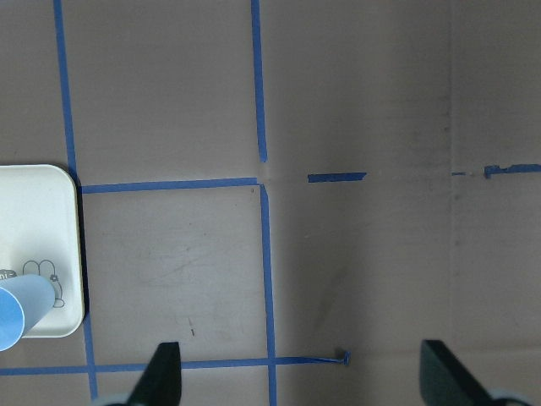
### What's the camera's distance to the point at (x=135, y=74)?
About 48.3 cm from the camera.

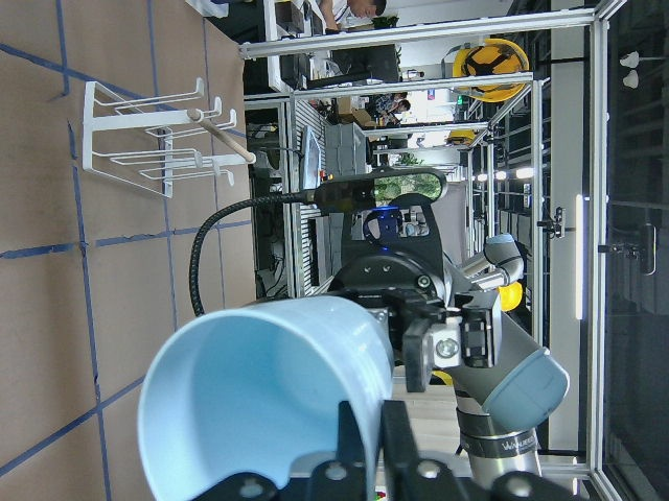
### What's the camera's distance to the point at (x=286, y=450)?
About 18.9 cm from the camera.

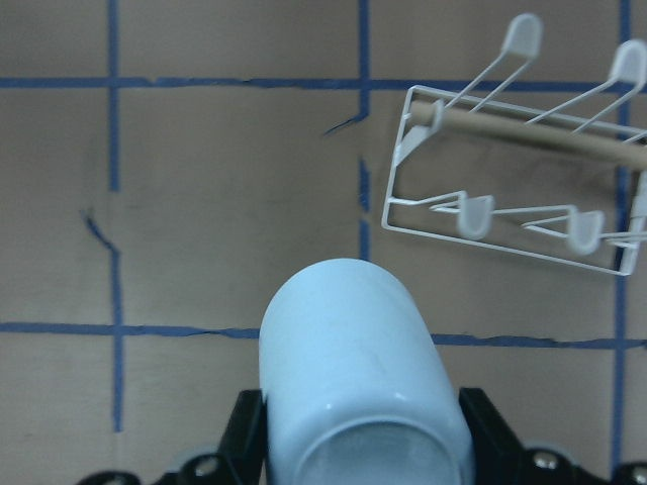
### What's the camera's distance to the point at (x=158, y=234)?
About 44.9 cm from the camera.

